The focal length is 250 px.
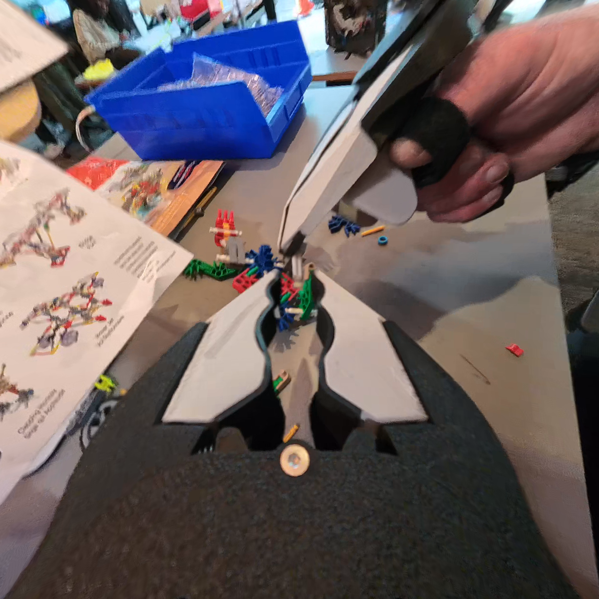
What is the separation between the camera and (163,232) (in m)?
0.308

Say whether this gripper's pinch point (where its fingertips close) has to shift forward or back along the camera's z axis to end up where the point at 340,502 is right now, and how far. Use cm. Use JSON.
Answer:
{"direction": "back", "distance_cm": 10.6}

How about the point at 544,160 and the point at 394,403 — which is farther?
the point at 544,160

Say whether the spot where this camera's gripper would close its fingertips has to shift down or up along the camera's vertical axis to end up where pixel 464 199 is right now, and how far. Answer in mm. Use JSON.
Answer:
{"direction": "up", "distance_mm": 45}

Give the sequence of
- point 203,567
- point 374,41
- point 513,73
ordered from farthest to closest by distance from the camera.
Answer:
point 374,41
point 513,73
point 203,567

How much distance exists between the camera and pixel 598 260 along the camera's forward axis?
3.880ft

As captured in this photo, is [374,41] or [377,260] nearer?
[377,260]

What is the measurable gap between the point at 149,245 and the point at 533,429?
28.3 centimetres

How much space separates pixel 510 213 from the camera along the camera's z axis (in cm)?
25.2

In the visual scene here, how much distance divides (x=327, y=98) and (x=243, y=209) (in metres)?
0.296

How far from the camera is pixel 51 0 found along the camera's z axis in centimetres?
259.8

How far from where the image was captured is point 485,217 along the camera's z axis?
255 millimetres

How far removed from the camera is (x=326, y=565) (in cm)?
3.9

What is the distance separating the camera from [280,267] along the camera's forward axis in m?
0.242

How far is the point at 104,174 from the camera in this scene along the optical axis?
1.480ft

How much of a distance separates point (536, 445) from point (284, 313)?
18.9 cm

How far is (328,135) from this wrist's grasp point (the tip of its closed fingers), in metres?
0.086

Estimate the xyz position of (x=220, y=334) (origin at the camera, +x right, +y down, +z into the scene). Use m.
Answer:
(-0.028, 0.012, 0.089)

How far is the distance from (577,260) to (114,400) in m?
1.815

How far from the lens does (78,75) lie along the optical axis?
2457 mm

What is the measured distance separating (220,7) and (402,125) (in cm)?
317.9

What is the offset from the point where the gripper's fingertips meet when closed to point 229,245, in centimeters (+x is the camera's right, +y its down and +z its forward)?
(-6.4, -3.4, 7.8)

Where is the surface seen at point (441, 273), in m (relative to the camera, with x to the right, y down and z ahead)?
(0.131, -0.024, 0.232)

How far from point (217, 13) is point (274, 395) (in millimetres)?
3196

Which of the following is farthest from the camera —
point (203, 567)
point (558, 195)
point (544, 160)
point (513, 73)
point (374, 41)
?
point (558, 195)

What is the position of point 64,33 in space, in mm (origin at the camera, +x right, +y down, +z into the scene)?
(-2082, -2361, 2229)

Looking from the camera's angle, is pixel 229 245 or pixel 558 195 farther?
pixel 558 195
